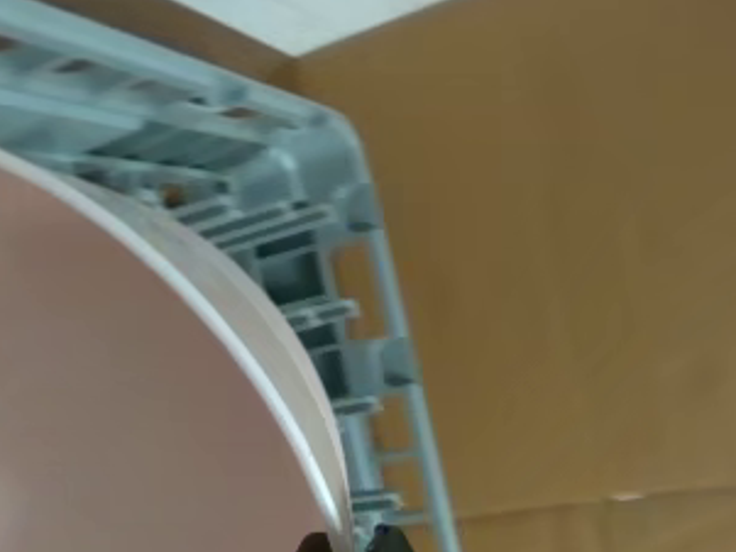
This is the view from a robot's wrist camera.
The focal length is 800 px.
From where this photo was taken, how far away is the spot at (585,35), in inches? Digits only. 23.8
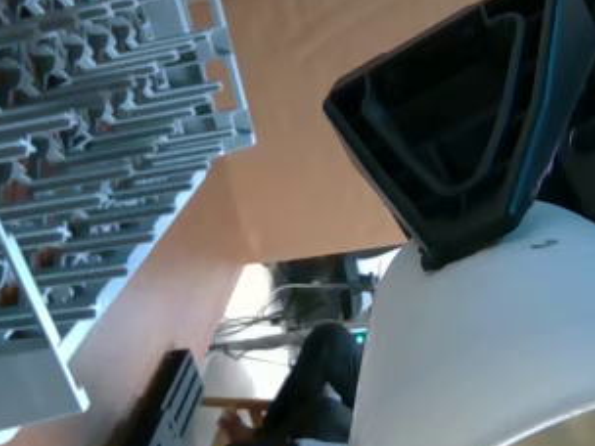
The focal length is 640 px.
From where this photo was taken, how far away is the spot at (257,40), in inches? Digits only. 35.4
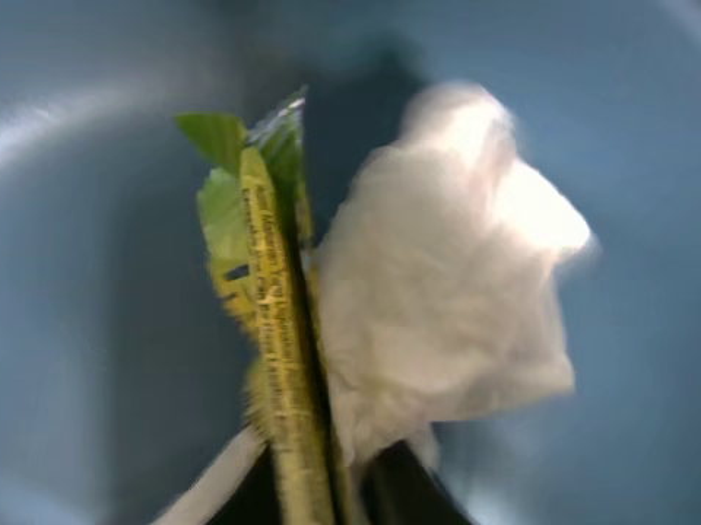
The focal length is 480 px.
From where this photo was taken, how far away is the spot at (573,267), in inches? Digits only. 4.4
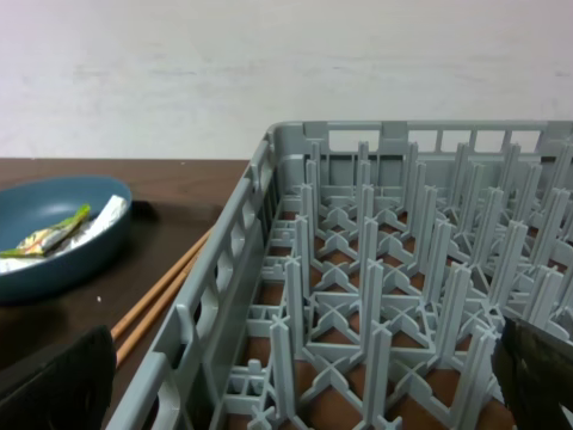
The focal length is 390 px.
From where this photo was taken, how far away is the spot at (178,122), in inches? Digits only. 24.6
